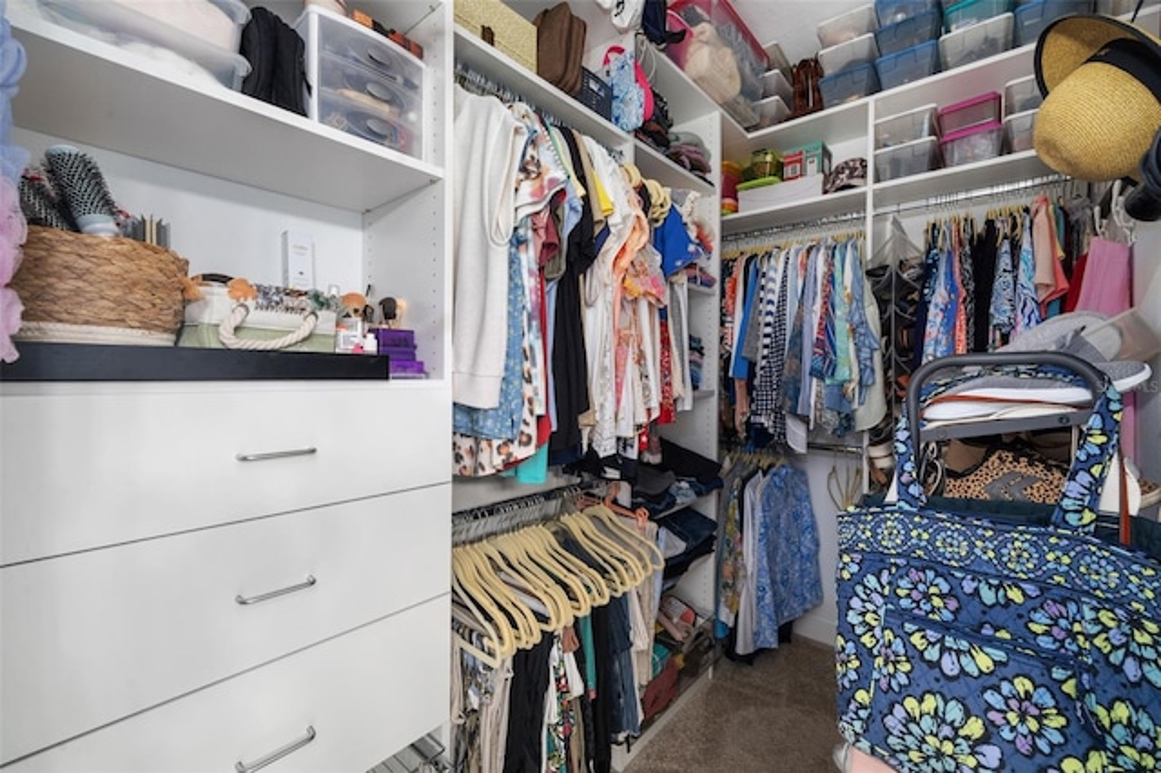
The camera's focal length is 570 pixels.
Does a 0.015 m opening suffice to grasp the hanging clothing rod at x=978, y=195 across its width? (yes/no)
No.
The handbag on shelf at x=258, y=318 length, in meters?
Approximately 0.25 m.
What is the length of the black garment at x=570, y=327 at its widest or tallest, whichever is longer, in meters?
Approximately 0.75 m.
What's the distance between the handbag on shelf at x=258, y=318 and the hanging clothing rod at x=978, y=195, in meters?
Approximately 2.14 m.
